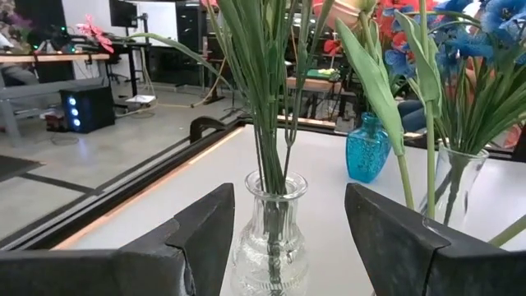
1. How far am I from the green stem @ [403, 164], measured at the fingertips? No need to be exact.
12cm.
